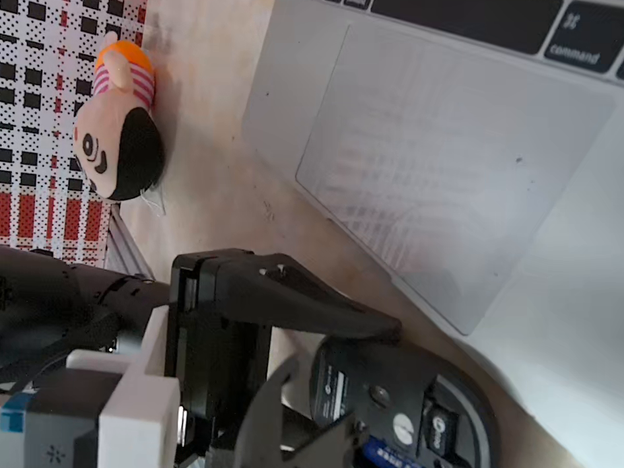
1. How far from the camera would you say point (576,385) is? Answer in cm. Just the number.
14.9
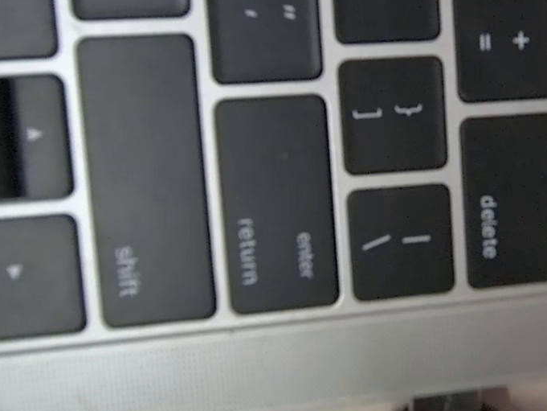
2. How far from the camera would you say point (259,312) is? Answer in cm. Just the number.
9.3
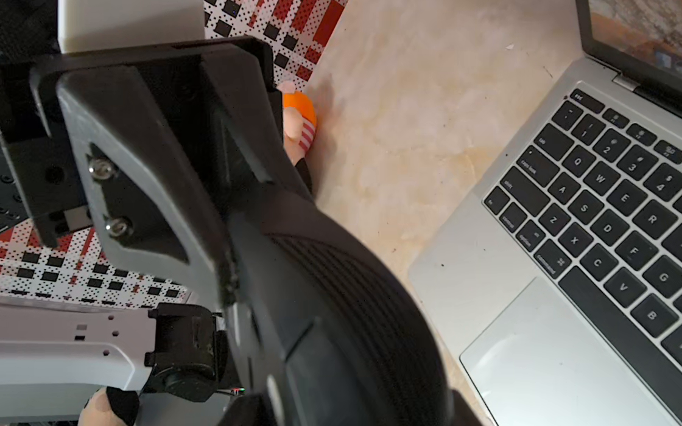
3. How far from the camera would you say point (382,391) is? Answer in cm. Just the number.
6.5
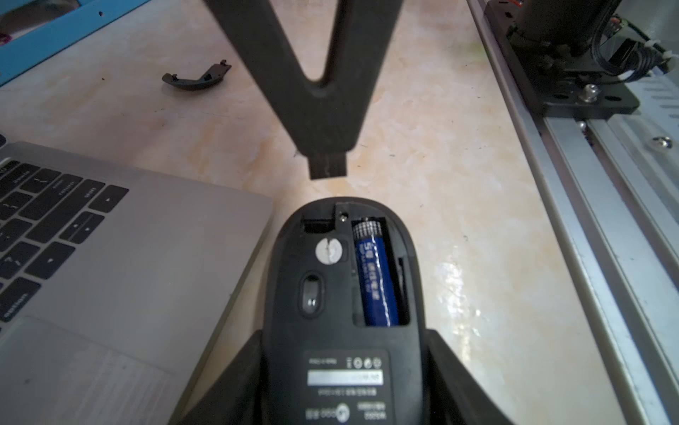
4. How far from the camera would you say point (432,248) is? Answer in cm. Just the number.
12.7
